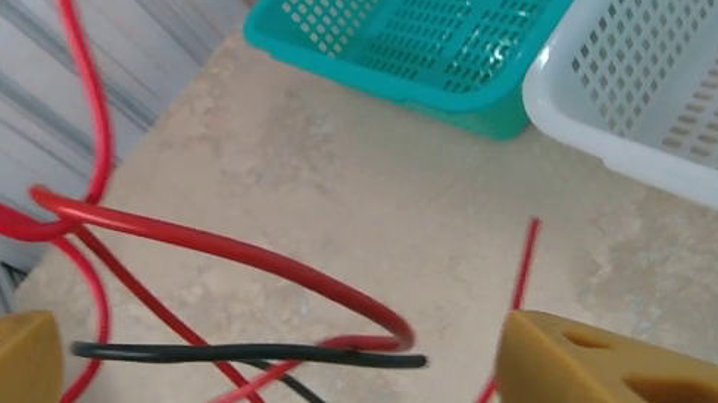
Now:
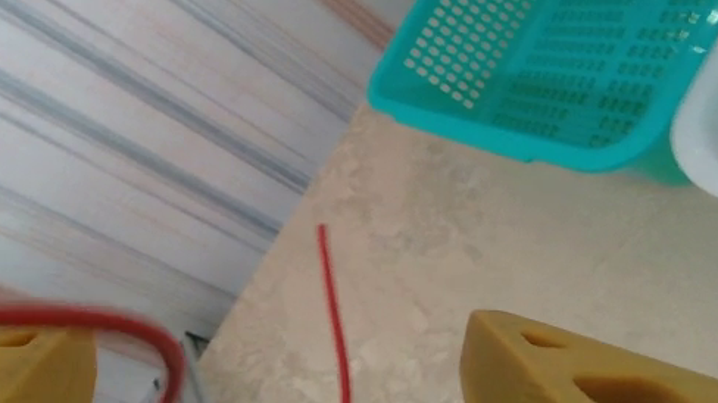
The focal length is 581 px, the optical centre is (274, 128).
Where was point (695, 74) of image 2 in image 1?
[544, 40]
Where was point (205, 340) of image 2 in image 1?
[22, 272]
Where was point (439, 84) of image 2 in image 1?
[309, 33]
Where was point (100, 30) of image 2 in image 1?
out of view
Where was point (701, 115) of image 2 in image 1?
[546, 73]
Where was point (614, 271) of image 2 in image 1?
[444, 208]
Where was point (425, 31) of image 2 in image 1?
out of view
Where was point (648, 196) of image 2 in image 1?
[477, 148]
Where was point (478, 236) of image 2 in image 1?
[328, 175]
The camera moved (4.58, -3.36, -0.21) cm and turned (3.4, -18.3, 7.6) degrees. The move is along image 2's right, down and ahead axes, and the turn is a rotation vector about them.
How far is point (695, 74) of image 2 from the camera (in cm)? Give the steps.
In image 1: (544, 40)
Lens distortion: small
With the camera's turn undone = (544, 40) rotated by (-3.4, 18.3, -7.6) degrees = (798, 2)
Shift in x = 798 - 695 = 103 px
Pixels from centre = 798 - 274 = 524 px
Depth = (focal length × move right - pixels from centre × move ahead) / shift = (581 × 4.58 - 524 × (-0.21)) / 103 = (2660.98 - (-110.04)) / 103 = 2771.02 / 103 = 26.9 cm
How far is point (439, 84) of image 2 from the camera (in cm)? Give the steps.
In image 1: (309, 33)
Lens distortion: small
With the camera's turn undone = (309, 33) rotated by (-3.4, 18.3, -7.6) degrees = (492, 46)
Shift in x = 492 - 439 = 53 px
Pixels from centre = 492 - 274 = 218 px
Depth = (focal length × move right - pixels from centre × move ahead) / shift = (581 × 4.58 - 218 × (-0.21)) / 53 = (2660.98 - (-45.78)) / 53 = 2706.76 / 53 = 51.1 cm
